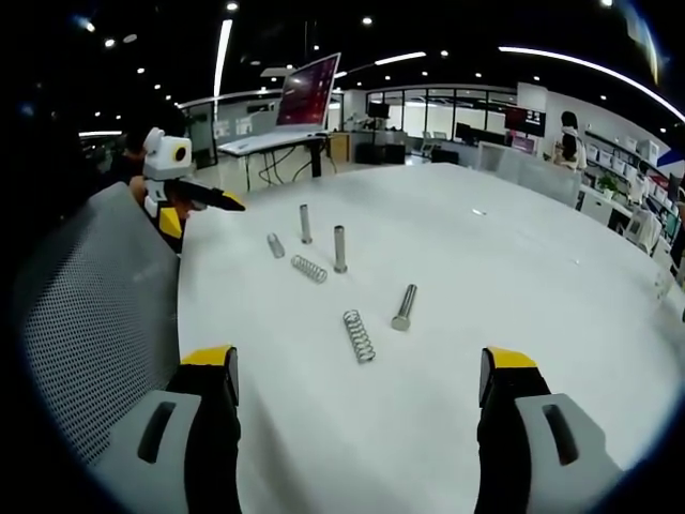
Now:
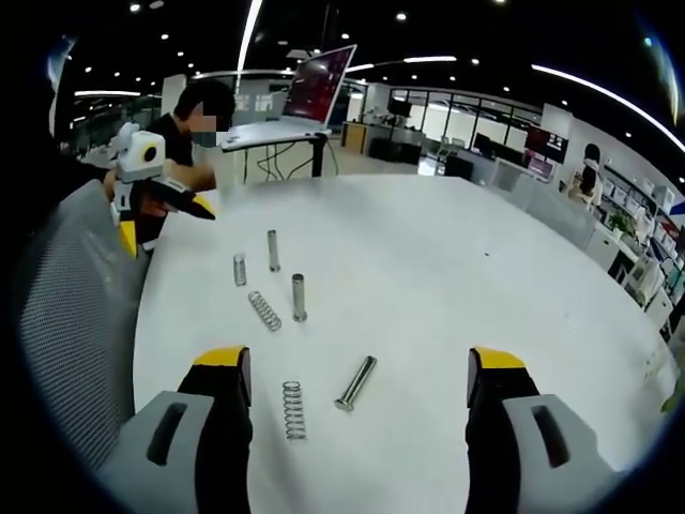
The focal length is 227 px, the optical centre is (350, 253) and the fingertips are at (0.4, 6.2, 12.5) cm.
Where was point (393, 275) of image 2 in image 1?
[410, 234]
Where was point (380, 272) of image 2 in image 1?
[399, 233]
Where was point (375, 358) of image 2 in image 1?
[415, 285]
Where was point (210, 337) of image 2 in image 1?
[258, 302]
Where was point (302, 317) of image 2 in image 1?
[343, 269]
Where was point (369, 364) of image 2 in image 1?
[412, 289]
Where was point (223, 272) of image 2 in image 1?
[259, 251]
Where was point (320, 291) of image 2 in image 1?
[352, 251]
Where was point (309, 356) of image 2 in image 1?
[358, 294]
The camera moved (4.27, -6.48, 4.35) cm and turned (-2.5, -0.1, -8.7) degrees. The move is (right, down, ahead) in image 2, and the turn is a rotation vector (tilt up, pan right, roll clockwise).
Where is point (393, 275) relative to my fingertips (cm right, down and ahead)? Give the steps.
Match in image 1: (410, 234)
Lens distortion: small
Corrected for the turn = (410, 234) rotated by (2.5, 0.1, 8.7) degrees = (414, 233)
Disparity in y = 233 − 275 = -42 px
Pixels from centre = 233 − 253 = -20 px
Depth = (focal length × move down − pixels from centre × move ahead) ÷ disparity = (227 × (-6.48) − (-20) × 4.35) ÷ (-42) = (-1470.96 − (-87)) ÷ (-42) = -1383.96 ÷ (-42) = 33.0 cm
Right of the camera = (x − centre x) × depth ÷ focal length = (393 − 350) × 33.0 ÷ 227 = 6.3 cm
Down from the camera = (y − centre y) × depth ÷ focal length = (275 − 253) × 33.0 ÷ 227 = 3.2 cm
From the fingertips = (right, down, depth) − fingertips = (6.3, 3.2, 33.0) − (0.4, 6.2, 12.5) = (5.9, -3.0, 20.5) cm
Between the fingers? no
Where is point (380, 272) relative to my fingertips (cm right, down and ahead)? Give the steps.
Match in image 1: (399, 233)
Lens distortion: small
Corrected for the turn = (399, 233) rotated by (2.5, 0.1, 8.7) degrees = (403, 231)
Disparity in y = 231 − 272 = -41 px
Pixels from centre = 231 − 253 = -22 px
Depth = (focal length × move down − pixels from centre × move ahead) ÷ disparity = (227 × (-6.48) − (-22) × 4.35) ÷ (-41) = (-1470.96 − (-95.7)) ÷ (-41) = -1375.26 ÷ (-41) = 33.5 cm
Right of the camera = (x − centre x) × depth ÷ focal length = (380 − 350) × 33.5 ÷ 227 = 4.4 cm
Down from the camera = (y − centre y) × depth ÷ focal length = (272 − 253) × 33.5 ÷ 227 = 2.8 cm
From the fingertips = (right, down, depth) − fingertips = (4.4, 2.8, 33.5) − (0.4, 6.2, 12.5) = (4.0, -3.4, 21.0) cm
Between the fingers? no
